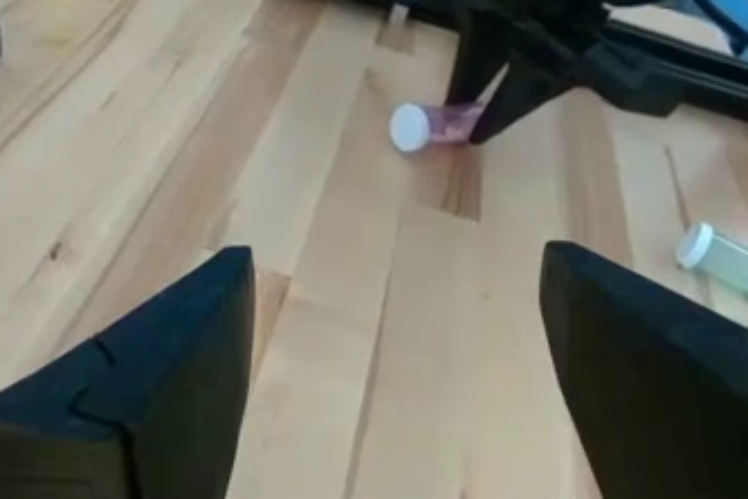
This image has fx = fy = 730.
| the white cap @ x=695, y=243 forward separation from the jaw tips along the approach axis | 264mm |
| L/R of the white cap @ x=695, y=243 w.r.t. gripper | right |
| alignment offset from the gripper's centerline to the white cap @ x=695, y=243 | right: 191mm / down: 130mm |
